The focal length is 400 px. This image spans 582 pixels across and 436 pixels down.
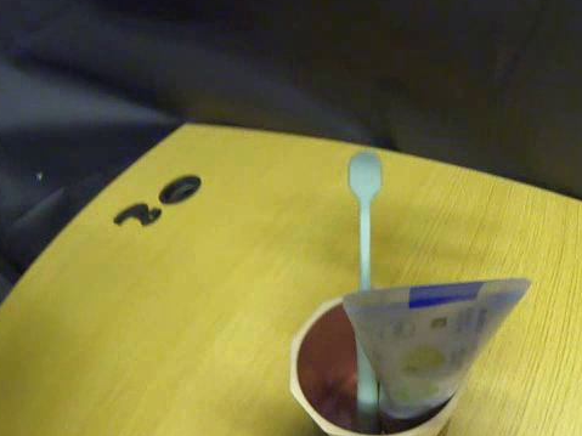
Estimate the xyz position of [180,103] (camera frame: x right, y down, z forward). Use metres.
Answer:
(-0.171, -0.194, 0.546)

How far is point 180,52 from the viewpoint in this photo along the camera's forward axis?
16.46 inches

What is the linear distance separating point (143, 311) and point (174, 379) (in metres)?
0.091

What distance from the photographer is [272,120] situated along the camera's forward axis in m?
0.489

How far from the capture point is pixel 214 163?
515 mm

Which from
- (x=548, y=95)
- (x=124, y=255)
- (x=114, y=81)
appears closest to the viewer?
(x=548, y=95)

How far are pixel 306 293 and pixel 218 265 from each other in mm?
101

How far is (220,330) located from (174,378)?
6.2cm

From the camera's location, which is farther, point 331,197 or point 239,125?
point 239,125

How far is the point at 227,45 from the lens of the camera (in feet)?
1.232

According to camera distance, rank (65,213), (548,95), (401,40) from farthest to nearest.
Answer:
1. (65,213)
2. (401,40)
3. (548,95)

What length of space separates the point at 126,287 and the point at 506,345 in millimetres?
367

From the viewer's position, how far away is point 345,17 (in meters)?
0.284

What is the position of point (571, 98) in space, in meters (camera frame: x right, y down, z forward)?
(0.199, -0.115, 0.229)

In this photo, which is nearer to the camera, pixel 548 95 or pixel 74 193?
pixel 548 95

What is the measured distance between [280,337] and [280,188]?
20.1 centimetres

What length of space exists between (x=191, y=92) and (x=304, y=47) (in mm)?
217

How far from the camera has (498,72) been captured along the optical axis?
25.2 cm

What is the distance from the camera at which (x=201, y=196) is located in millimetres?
468

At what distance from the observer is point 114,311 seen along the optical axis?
36.8 cm

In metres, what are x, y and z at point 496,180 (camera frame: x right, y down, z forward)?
(0.214, -0.053, 0.376)

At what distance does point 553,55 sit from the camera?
208 mm

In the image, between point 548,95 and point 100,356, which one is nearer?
point 548,95
